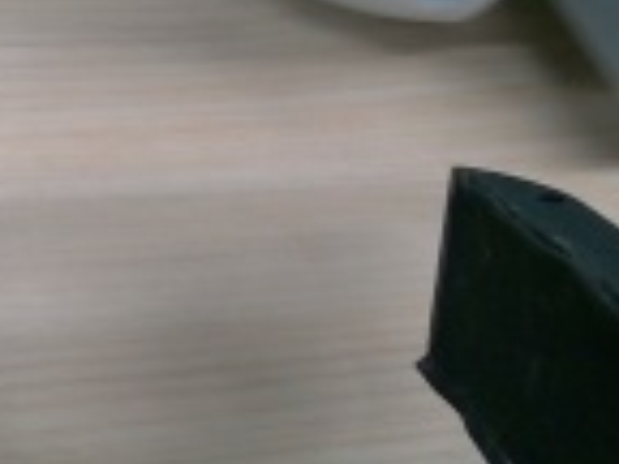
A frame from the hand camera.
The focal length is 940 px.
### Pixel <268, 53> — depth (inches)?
5.7 in from the camera.

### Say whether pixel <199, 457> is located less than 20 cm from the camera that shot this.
yes

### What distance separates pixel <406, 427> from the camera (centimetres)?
The camera is 12.8 cm from pixel <406, 427>.

